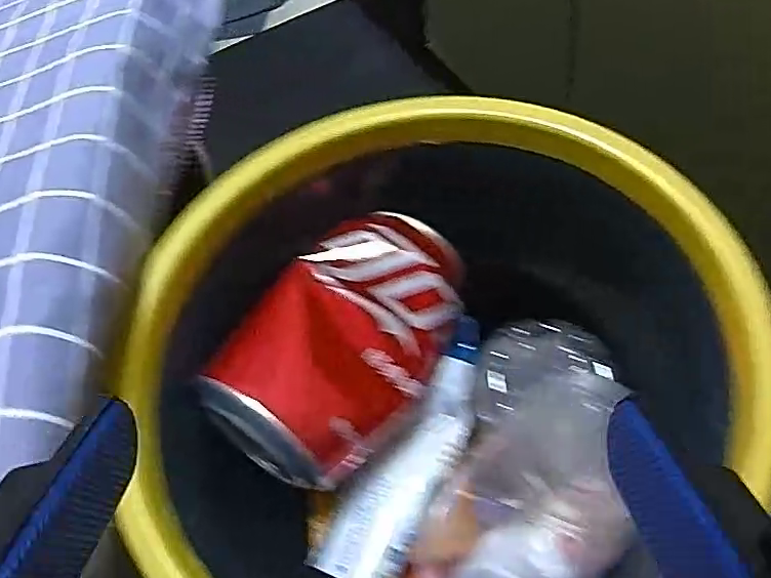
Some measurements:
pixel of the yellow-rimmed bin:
768,343
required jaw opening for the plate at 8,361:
Not found.
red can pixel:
337,343
